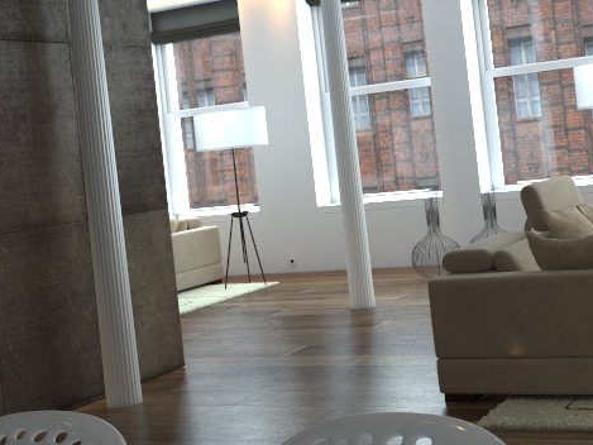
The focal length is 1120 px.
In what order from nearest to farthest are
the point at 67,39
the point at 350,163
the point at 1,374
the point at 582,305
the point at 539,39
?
the point at 582,305 < the point at 1,374 < the point at 67,39 < the point at 350,163 < the point at 539,39

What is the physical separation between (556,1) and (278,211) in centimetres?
358

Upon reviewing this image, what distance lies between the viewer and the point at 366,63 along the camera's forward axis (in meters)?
11.5

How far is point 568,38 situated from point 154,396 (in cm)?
594

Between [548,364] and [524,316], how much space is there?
237 millimetres

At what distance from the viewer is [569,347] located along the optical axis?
198 inches

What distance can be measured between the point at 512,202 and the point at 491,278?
5478 mm

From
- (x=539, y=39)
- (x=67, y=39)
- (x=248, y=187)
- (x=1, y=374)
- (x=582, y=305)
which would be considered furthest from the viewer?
(x=248, y=187)

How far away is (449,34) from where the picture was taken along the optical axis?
1063 cm

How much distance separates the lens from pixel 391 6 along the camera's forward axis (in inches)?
445

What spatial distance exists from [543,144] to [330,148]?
7.56ft

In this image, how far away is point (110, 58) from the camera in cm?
665

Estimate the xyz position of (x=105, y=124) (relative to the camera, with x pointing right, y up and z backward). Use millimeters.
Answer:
(-1031, 533, -6106)

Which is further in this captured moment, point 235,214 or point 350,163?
point 235,214

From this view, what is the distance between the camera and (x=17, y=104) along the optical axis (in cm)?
596

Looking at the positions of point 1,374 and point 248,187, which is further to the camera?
point 248,187

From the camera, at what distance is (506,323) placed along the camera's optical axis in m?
5.16

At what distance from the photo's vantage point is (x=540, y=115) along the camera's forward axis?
418 inches

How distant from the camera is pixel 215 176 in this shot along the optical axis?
12527mm

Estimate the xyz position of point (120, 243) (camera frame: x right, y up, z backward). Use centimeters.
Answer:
(-95, -11, -615)

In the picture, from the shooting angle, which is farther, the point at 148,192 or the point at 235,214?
the point at 235,214

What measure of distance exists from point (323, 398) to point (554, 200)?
1.72 m

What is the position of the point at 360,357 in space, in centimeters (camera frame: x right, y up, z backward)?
(39, -80, -676)
